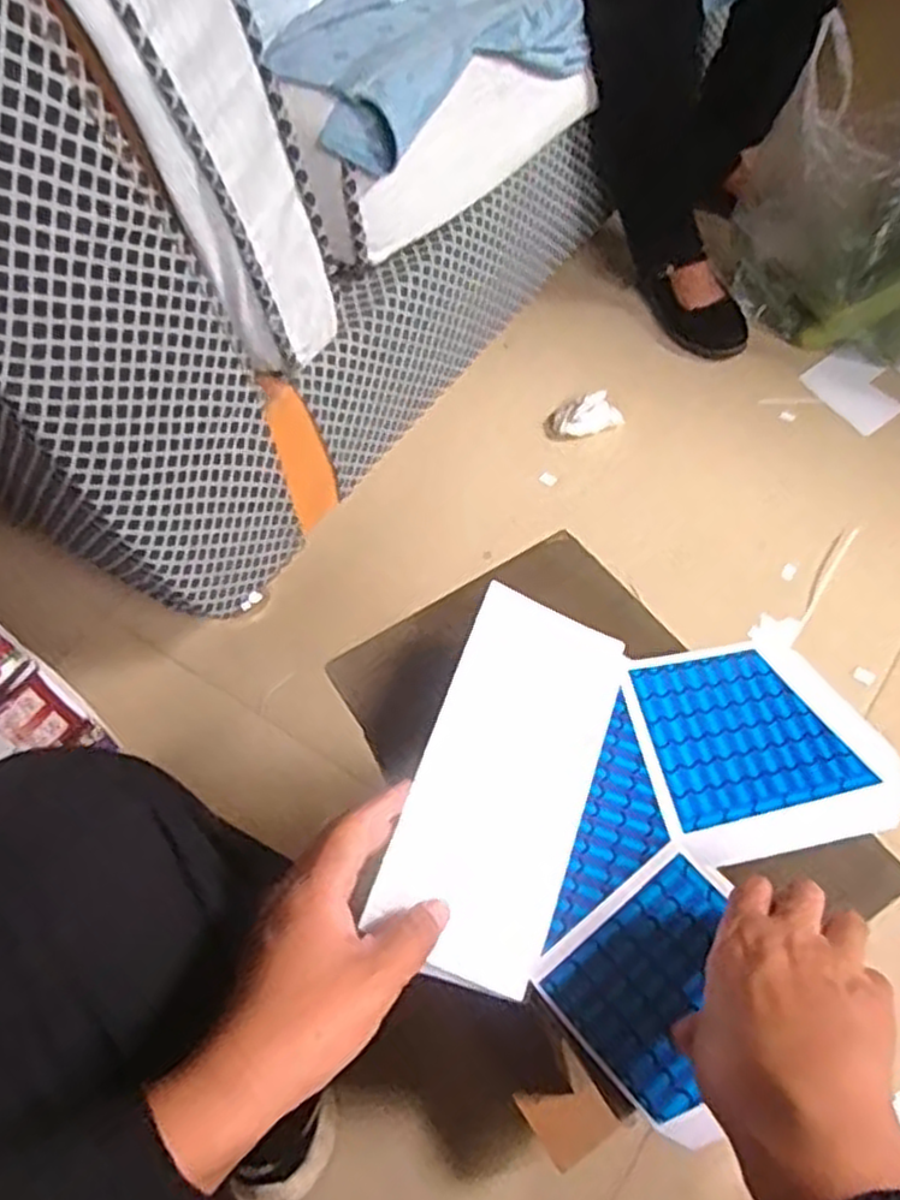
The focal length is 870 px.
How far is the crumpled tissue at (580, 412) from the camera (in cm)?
113.5
